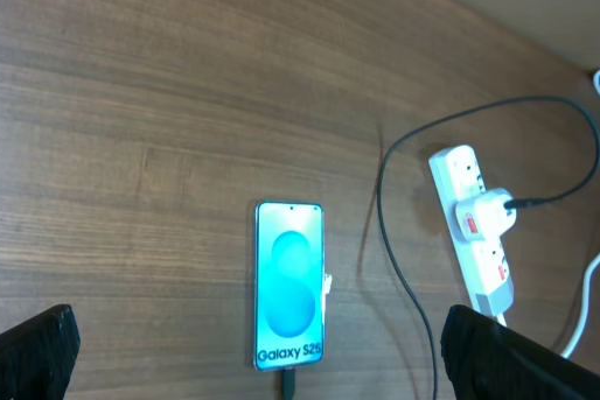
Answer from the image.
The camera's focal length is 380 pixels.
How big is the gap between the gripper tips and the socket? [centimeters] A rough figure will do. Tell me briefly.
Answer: About 41 centimeters straight-line.
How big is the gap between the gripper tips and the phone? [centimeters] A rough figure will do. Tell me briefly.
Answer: About 25 centimeters straight-line.
